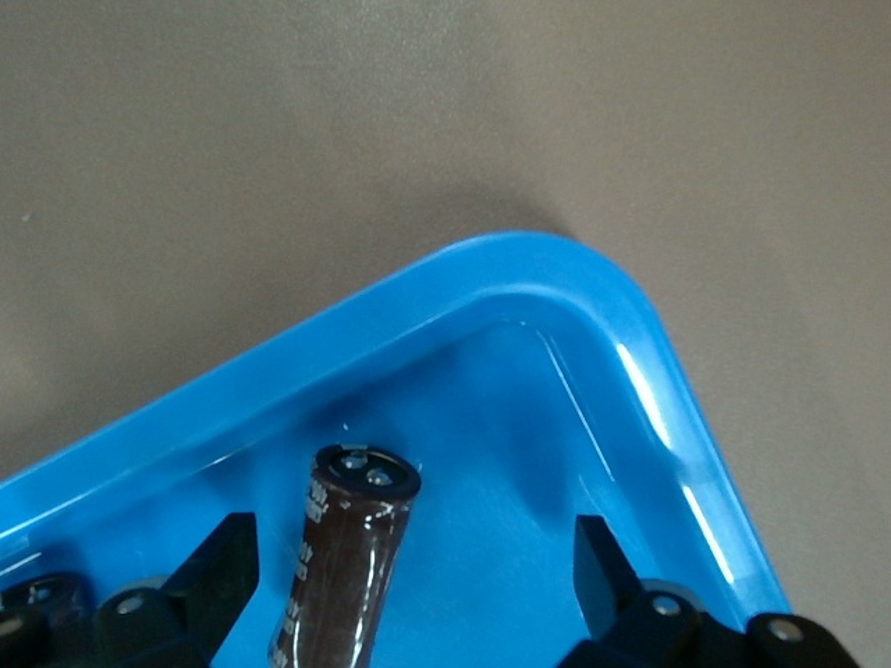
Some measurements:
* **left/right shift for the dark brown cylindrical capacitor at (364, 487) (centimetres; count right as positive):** -1.0
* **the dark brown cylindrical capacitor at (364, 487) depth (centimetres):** 13.1
